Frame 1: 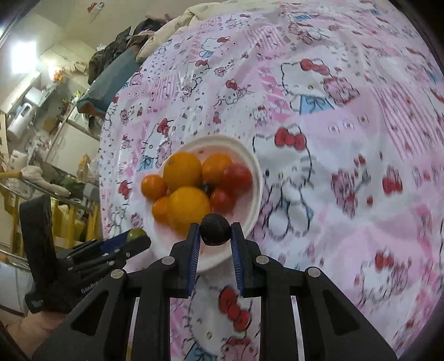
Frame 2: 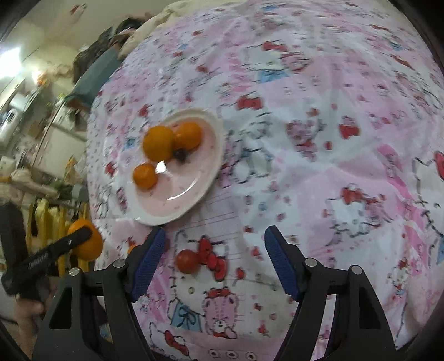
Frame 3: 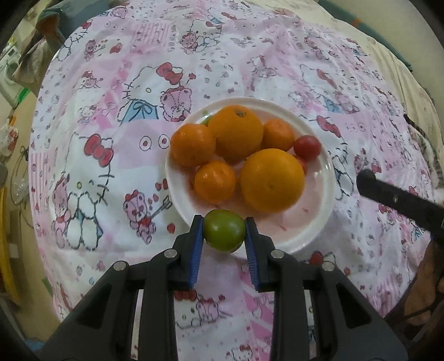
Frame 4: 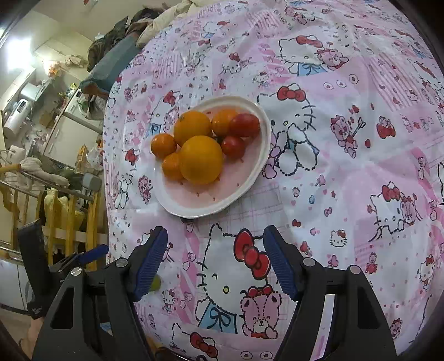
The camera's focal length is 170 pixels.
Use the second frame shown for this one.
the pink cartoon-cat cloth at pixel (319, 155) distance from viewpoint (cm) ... 16.7
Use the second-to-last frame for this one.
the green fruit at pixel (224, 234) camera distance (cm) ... 10.4
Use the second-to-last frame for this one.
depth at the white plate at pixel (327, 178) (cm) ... 18.3
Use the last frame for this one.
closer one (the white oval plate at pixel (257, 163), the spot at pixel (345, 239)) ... spot at pixel (345, 239)
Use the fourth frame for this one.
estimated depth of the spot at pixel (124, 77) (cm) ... 41.4
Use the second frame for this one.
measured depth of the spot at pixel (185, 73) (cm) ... 32.2
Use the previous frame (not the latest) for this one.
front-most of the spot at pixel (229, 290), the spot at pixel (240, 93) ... spot at pixel (229, 290)
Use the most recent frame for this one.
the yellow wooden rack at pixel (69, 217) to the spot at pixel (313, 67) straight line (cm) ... 181.9
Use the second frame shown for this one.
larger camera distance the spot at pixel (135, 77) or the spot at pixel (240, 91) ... spot at pixel (135, 77)
